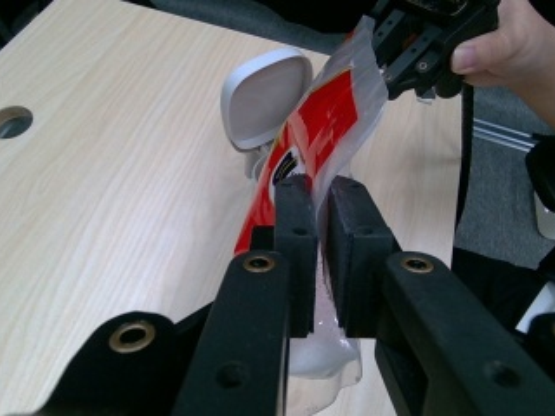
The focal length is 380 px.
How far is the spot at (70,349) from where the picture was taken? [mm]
Around 329 mm.
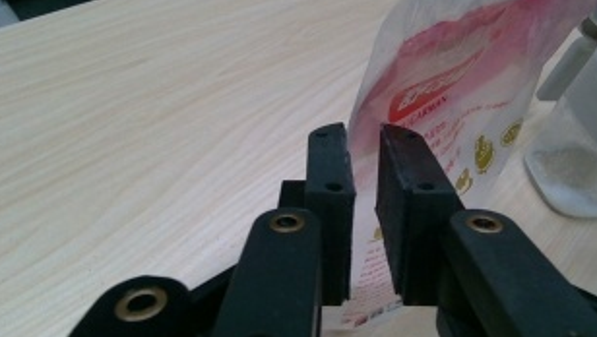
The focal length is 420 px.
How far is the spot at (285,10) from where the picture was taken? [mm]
Around 438 mm.
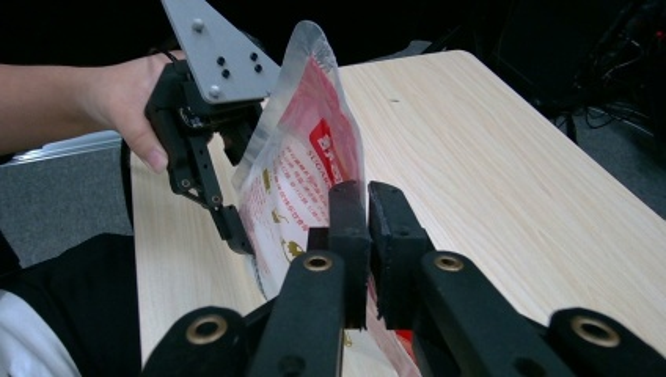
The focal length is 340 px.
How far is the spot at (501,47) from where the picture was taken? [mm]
Around 1441 mm.
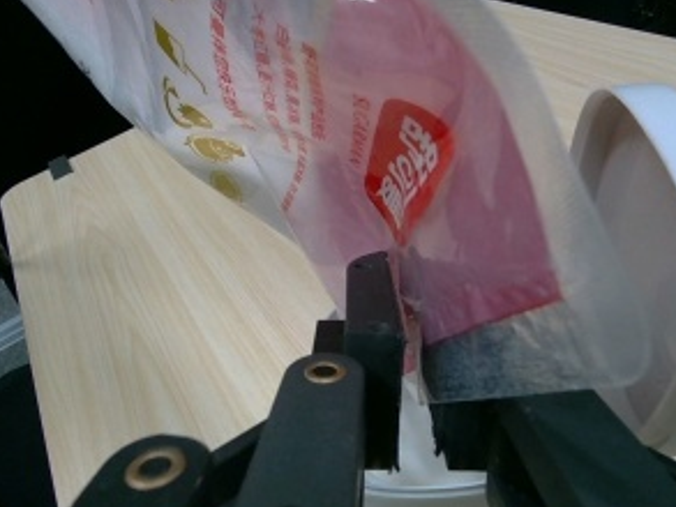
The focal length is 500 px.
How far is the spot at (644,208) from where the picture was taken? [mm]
Around 116 mm.
